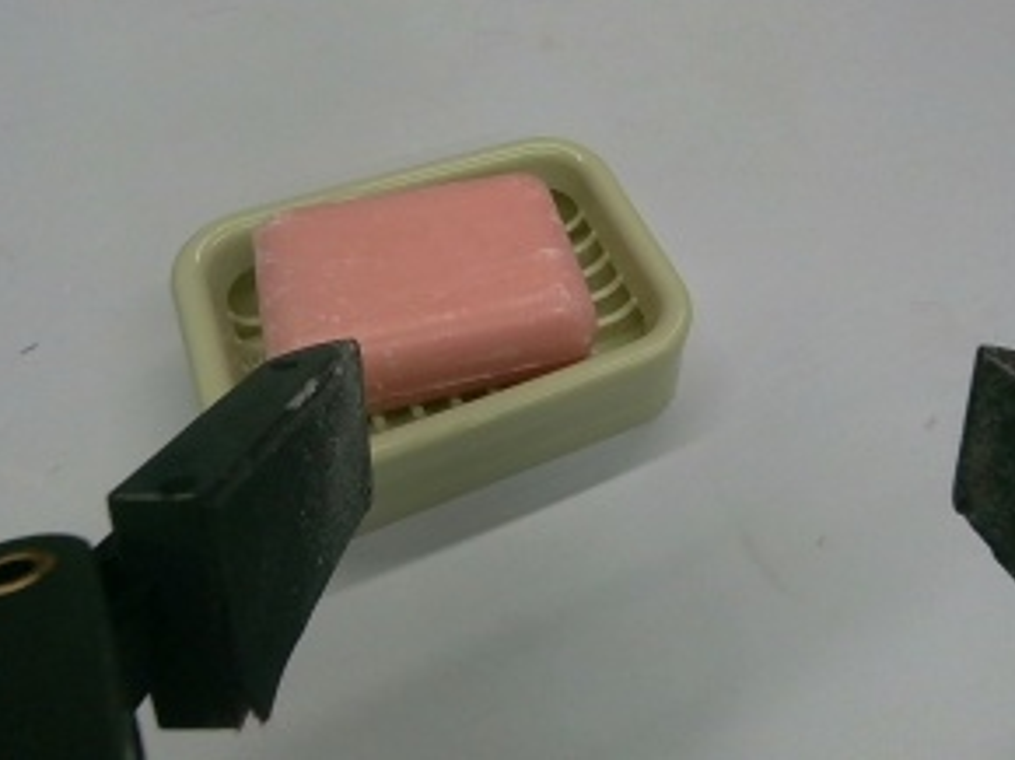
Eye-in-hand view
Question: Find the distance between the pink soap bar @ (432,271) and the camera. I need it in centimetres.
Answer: 18.1 centimetres.

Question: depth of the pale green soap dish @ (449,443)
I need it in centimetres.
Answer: 17.7 centimetres.

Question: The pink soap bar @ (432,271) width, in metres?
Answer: 0.072 metres.

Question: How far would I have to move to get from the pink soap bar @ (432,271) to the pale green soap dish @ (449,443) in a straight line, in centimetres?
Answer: 4.1 centimetres.

